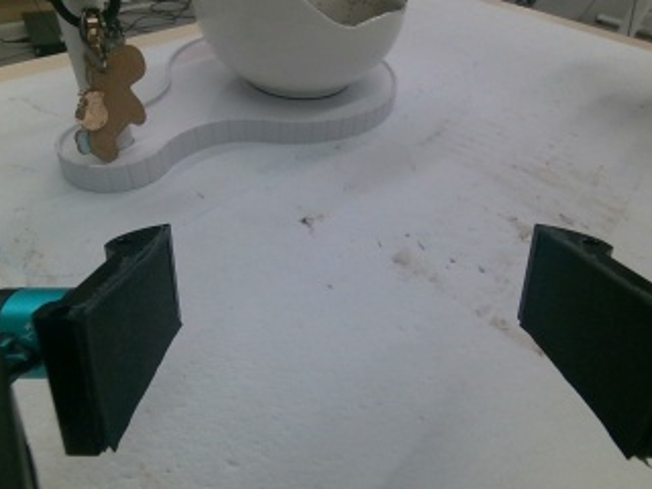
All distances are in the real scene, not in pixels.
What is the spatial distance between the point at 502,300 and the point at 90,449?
0.175 m

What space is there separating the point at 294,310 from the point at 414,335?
50mm

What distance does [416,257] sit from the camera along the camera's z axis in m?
0.214

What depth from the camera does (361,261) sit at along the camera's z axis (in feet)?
0.681

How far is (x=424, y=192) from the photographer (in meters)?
0.256

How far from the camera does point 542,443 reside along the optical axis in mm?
153

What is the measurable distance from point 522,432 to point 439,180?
0.153 metres

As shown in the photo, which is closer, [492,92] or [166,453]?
[166,453]

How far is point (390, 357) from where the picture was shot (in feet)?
0.562

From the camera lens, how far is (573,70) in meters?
0.445

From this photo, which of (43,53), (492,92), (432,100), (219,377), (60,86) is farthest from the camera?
(43,53)

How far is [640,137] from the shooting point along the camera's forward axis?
1.125 feet

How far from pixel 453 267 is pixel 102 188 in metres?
0.180

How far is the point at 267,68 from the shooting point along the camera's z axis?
26.1cm

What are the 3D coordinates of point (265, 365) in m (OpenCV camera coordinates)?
(-0.022, 0.045, 0.162)

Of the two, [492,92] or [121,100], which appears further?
[492,92]

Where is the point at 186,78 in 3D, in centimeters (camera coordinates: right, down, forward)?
(-9.7, -11.6, 30.2)

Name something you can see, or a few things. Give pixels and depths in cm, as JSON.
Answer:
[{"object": "gingerbread charm", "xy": [111, 96], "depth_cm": 20.4}, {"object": "white stand", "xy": [214, 127], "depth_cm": 26.2}]
